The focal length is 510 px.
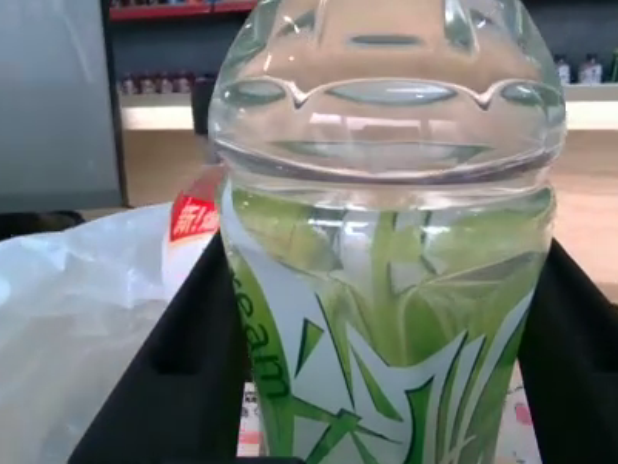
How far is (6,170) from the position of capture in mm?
416

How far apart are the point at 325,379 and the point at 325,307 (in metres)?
0.014

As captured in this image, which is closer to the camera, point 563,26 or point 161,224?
point 161,224

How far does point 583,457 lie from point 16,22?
1.510ft

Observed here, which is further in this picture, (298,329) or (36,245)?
(36,245)

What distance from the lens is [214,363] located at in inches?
3.21

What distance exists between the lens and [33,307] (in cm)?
19.1

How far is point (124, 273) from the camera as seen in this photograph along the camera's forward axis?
21.3cm

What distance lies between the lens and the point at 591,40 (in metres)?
1.463

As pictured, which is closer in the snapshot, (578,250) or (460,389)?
(460,389)

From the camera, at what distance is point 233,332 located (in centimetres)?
9.0

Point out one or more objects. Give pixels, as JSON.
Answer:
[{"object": "white bag", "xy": [20, 347]}]

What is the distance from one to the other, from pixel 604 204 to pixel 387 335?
0.409 meters

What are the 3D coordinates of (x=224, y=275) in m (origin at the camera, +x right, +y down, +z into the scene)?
(-0.016, 0.009, 0.101)

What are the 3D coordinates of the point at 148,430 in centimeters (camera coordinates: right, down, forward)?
(-2.2, 2.7, 6.9)

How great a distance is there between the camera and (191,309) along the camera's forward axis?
0.092 meters

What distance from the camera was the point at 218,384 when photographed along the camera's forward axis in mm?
79

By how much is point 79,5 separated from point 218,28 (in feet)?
4.583
